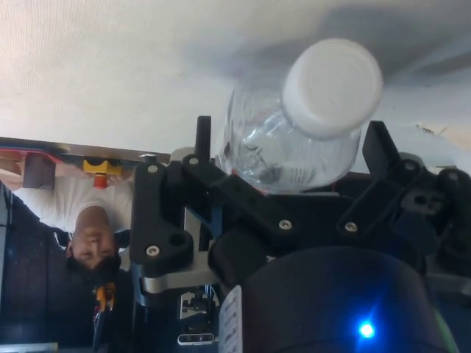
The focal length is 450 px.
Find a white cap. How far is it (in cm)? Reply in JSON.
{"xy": [330, 88], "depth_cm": 15.1}
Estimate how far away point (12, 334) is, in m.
4.32
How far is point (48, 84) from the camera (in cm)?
30.2
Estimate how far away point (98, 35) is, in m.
0.21
